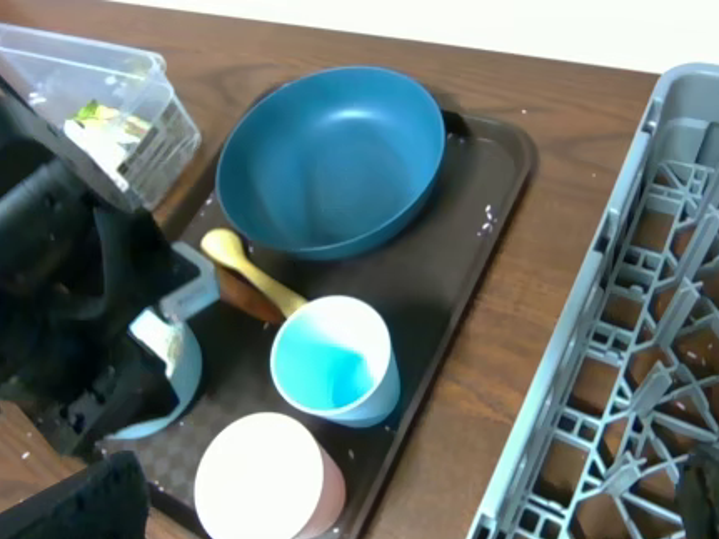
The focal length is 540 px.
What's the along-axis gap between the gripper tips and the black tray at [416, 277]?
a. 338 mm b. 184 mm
a

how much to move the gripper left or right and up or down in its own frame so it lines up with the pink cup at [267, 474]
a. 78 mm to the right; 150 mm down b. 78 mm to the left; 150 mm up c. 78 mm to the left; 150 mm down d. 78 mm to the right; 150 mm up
c

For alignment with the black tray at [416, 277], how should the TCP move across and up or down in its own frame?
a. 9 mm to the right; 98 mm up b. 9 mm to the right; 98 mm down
b

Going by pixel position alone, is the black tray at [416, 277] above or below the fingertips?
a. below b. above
b

